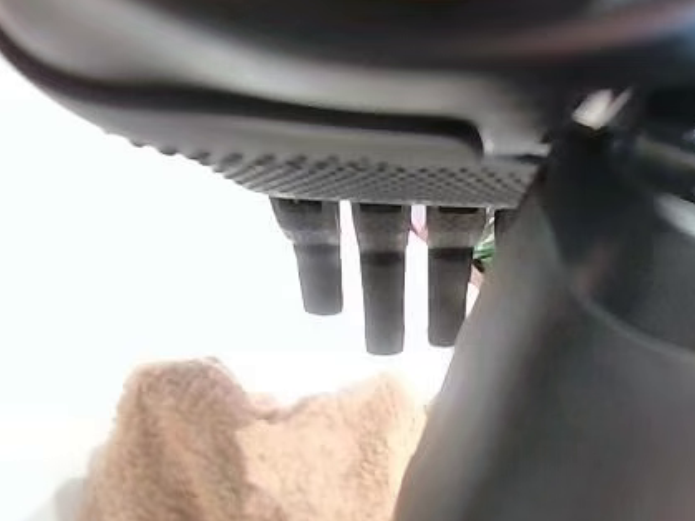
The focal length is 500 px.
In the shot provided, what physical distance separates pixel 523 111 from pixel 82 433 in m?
0.175

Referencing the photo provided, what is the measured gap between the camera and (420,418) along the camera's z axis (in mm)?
171

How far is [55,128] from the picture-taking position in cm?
21.9

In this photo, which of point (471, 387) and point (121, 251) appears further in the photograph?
point (121, 251)

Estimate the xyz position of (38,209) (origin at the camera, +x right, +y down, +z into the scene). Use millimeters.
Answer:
(-110, -17, 202)

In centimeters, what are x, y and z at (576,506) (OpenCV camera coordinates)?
(2.8, 3.0, 5.5)

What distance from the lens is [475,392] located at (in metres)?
0.063

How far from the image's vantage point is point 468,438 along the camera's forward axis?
0.063 metres

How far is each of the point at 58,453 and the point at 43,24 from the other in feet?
0.490

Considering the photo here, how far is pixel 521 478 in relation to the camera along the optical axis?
0.190ft

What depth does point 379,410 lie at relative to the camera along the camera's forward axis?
0.566 feet

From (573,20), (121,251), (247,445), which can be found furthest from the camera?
(121,251)

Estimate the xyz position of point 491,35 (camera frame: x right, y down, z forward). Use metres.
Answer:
(0.014, -0.022, 0.051)

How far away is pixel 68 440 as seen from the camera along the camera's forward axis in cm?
17.0

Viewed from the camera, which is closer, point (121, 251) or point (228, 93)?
point (228, 93)

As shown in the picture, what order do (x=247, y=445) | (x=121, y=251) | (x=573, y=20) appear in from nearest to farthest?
(x=573, y=20) → (x=247, y=445) → (x=121, y=251)

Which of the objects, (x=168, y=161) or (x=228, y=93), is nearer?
(x=228, y=93)

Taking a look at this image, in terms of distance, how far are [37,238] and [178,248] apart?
2.32 inches

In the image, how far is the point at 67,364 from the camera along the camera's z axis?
18.5cm

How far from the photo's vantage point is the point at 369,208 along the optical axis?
0.391ft

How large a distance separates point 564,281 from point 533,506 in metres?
0.029

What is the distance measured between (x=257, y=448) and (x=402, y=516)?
0.308 ft

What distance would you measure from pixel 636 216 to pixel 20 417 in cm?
18.1
